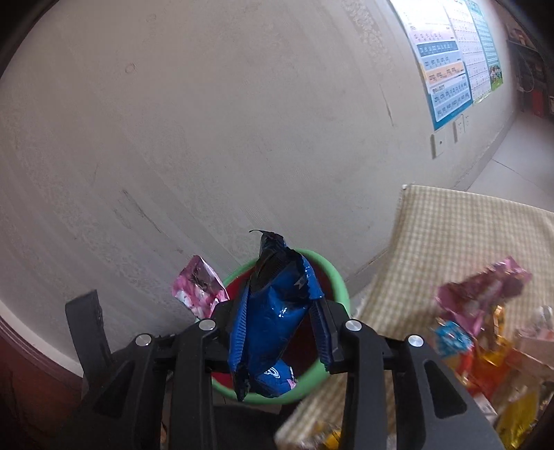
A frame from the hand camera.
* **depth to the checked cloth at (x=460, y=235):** 8.6 inches
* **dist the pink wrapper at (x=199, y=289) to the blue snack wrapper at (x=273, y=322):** 7.3 inches
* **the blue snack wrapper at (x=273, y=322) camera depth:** 3.7 inches
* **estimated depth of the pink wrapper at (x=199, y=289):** 9.8 inches
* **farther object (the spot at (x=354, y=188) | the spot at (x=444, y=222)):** the spot at (x=354, y=188)
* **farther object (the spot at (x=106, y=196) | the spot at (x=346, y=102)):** the spot at (x=346, y=102)
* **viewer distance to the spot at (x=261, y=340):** 3.8 inches
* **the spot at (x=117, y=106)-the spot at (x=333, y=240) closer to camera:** the spot at (x=117, y=106)
